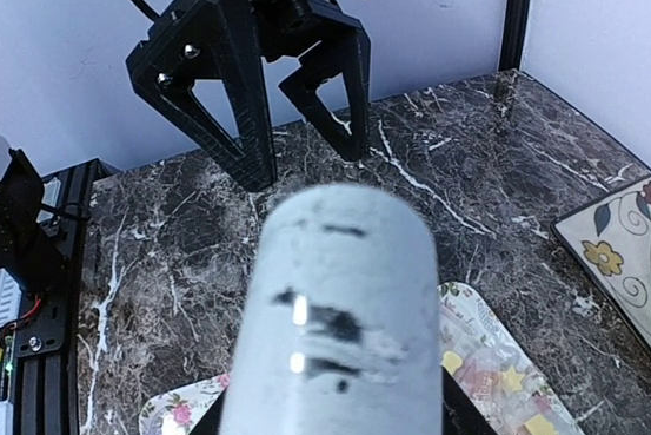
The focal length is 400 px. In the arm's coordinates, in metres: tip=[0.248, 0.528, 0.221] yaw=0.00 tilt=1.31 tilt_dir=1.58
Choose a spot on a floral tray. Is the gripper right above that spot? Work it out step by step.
Floral tray: at (606, 234)
Going straight down, the gripper lands at: (342, 384)
Offset right in the image ~ 0.272 m
Offset up in the image ~ 0.197 m
Image right, in the arm's axes = (cos(yaw), sin(yaw)) = (cos(0.00), sin(0.00)) = (1.000, 0.000)
Image up, in the arm's axes = (-sin(yaw), cos(yaw)) = (0.000, 1.000)
Move = offset right * image right + offset up * image up = 0.272 * (1.000, 0.000) + 0.197 * (0.000, 1.000) = (0.272, 0.197) m
Goal = tip + move = (0.248, 0.528) + (0.272, 0.197) = (0.520, 0.725) m
Length of the move = sqrt(0.272**2 + 0.197**2) = 0.336 m
Lined up (within 0.02 m)? 0.336 >= 0.02, so no
